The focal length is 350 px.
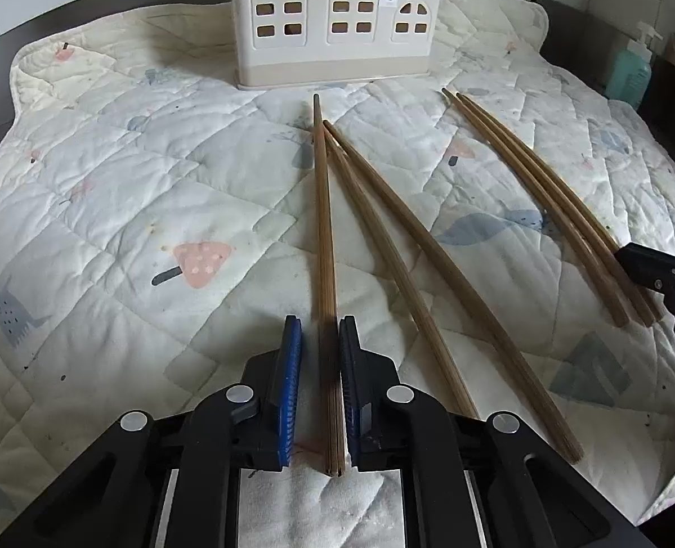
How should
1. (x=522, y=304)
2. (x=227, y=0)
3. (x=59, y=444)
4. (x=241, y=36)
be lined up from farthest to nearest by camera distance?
(x=227, y=0)
(x=241, y=36)
(x=522, y=304)
(x=59, y=444)

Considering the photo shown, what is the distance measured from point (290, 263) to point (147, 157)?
133 millimetres

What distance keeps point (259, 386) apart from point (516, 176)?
203 mm

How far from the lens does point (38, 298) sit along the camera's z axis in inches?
4.99

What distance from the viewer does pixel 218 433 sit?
6.4 cm

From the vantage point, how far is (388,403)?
7.6 cm

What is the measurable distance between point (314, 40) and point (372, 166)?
0.140m

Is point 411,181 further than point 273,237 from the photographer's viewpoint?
Yes

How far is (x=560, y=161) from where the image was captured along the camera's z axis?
223mm

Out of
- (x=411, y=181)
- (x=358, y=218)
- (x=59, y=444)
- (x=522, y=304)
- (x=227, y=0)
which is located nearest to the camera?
(x=59, y=444)

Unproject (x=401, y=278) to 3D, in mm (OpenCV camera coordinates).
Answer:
(28, 2, 151)

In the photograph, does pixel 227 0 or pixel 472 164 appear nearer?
pixel 472 164

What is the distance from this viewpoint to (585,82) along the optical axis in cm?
42.7

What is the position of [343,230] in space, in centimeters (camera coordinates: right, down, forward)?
(0.3, -2.1, 16.6)

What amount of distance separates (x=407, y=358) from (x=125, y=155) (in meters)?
0.218

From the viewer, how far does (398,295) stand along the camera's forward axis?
0.146 meters

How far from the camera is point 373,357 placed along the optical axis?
3.81 inches

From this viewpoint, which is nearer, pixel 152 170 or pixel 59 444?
pixel 59 444

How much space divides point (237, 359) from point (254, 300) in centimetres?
2.7

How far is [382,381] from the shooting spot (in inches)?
3.41

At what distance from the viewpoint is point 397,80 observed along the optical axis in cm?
28.1

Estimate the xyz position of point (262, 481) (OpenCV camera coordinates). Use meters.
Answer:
(-0.024, 0.070, 0.099)

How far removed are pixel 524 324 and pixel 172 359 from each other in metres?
0.150
